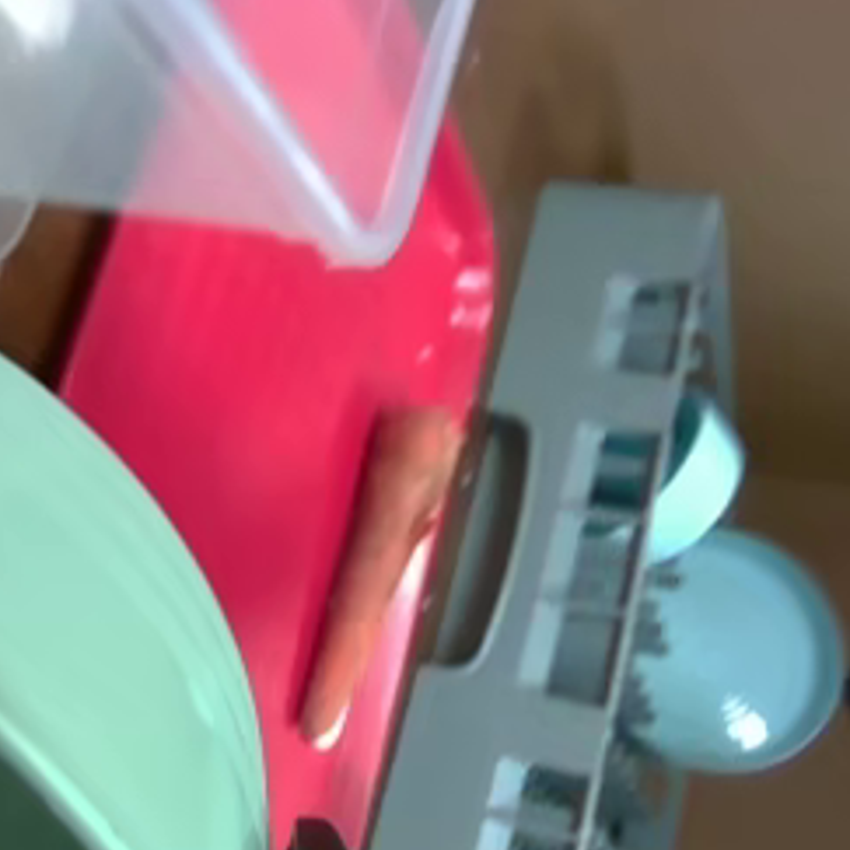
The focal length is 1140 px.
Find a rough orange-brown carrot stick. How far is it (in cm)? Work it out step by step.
Location: (421, 435)
Edge pixels: (338, 737), (424, 412)
Apparent span = √((424 − 338)² + (737 − 412)²) = 336 px
Real span ≈ 14.2 cm
Depth = focal length × real span ÷ apparent span = 1140 × 14.2 ÷ 336 = 48.2 cm
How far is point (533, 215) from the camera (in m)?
0.677
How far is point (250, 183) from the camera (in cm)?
18.9
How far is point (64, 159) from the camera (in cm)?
21.5
